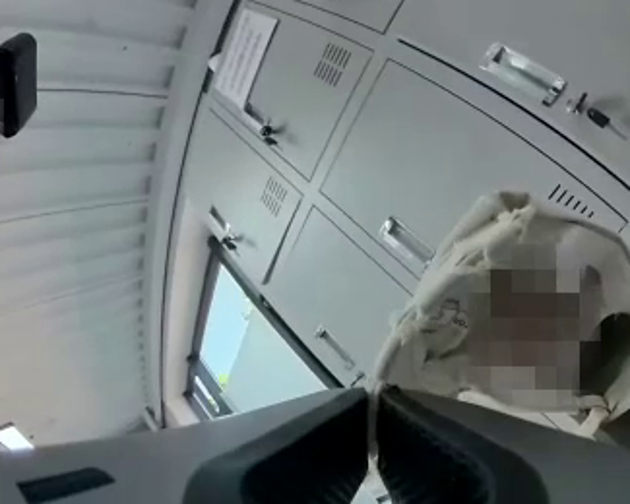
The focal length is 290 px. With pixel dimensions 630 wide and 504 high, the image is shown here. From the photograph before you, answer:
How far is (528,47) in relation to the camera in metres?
0.258

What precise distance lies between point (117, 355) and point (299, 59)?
3.247 metres

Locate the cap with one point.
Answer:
(530, 309)

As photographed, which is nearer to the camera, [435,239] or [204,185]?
[435,239]

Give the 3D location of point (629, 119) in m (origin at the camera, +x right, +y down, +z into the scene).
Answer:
(0.343, -0.152, 0.192)

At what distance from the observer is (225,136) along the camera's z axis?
702mm

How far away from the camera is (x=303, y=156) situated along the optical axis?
54.8 centimetres

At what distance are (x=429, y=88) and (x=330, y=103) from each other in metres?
0.184

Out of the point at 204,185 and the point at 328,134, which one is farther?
the point at 204,185

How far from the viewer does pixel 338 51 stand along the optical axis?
450 mm

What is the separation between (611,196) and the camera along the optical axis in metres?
0.235

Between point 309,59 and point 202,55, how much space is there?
4.187 ft

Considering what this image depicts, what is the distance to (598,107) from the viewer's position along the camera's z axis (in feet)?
0.702

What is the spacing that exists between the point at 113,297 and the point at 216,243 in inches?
40.79

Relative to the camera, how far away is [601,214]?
0.809ft

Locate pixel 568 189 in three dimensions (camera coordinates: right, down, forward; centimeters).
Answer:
(30.8, -7.8, 27.0)

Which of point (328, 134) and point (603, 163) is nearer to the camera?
point (603, 163)

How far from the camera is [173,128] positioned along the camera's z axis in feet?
5.149
